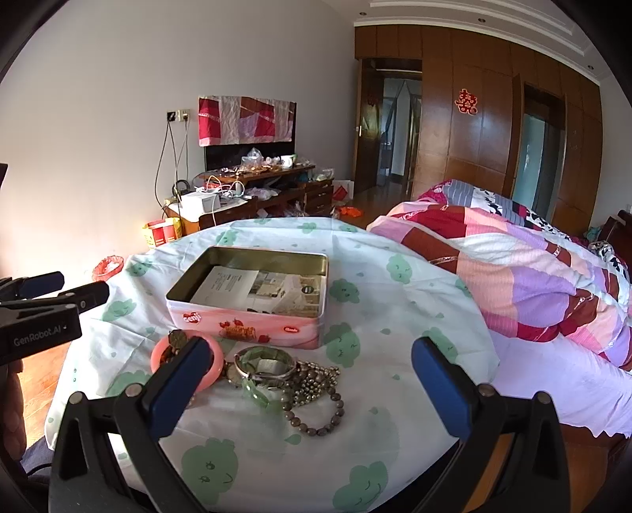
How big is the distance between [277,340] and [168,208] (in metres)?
1.518

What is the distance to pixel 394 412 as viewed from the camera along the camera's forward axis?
0.185 meters

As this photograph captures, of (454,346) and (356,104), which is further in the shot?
(356,104)

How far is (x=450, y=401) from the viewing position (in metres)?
0.065

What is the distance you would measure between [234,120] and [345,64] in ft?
6.721

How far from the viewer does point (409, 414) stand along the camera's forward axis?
0.597ft

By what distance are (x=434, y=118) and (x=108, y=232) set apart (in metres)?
3.422

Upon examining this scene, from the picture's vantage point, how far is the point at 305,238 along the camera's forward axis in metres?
0.513

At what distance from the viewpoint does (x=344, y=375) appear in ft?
0.765

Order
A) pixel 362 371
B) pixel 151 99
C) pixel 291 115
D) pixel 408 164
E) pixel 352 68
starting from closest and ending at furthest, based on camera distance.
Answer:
1. pixel 362 371
2. pixel 151 99
3. pixel 291 115
4. pixel 352 68
5. pixel 408 164

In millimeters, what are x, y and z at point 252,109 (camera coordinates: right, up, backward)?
(-415, 1175, -1474)

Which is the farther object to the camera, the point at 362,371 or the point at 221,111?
the point at 221,111

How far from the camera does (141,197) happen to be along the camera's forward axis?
124.7cm

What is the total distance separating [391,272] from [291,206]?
5.403ft

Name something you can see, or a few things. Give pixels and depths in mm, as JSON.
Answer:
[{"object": "pink tin", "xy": [252, 292], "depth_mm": 355}]

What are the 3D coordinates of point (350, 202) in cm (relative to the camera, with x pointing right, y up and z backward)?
(52.3, 83.1, -292.7)

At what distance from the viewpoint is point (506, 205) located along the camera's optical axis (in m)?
1.134

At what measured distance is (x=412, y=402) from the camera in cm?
19.3
